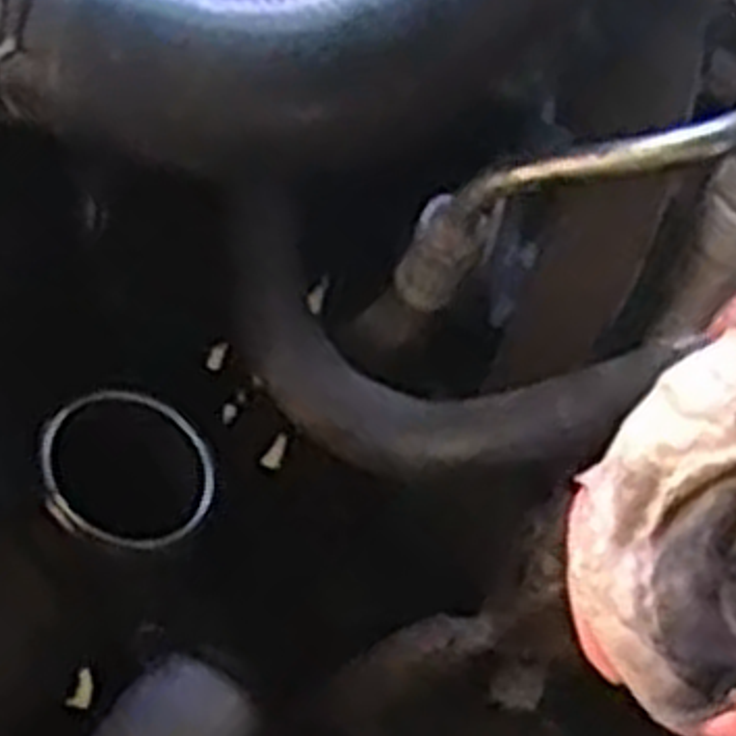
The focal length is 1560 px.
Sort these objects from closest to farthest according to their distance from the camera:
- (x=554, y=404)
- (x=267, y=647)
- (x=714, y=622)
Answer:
(x=714, y=622) → (x=554, y=404) → (x=267, y=647)

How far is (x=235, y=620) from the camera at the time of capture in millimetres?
580

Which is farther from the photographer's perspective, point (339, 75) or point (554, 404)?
point (554, 404)

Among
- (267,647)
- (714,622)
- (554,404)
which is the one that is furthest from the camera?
(267,647)

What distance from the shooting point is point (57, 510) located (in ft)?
1.460

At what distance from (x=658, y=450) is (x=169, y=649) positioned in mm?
260

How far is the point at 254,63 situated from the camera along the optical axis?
37.5 cm

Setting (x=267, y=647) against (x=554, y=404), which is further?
(x=267, y=647)

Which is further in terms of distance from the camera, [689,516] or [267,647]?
[267,647]

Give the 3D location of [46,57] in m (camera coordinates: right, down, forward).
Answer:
(-0.075, -0.073, 0.361)

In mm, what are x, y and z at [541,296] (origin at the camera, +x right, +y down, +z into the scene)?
(54, -23, 488)

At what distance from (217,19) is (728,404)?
15.2 centimetres

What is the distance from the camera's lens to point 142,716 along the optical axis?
560mm

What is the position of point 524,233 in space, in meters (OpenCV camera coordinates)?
(0.049, -0.042, 0.484)

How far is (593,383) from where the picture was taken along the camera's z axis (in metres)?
0.440

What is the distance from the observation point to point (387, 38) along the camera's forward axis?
382 millimetres

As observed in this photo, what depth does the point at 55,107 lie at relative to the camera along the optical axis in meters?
0.377

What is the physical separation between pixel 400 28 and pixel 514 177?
0.060m

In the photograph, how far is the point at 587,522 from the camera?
374 mm

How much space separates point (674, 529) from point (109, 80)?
0.172 m

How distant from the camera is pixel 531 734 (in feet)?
1.818

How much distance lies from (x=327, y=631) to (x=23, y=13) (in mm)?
285

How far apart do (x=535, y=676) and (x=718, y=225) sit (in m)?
0.182
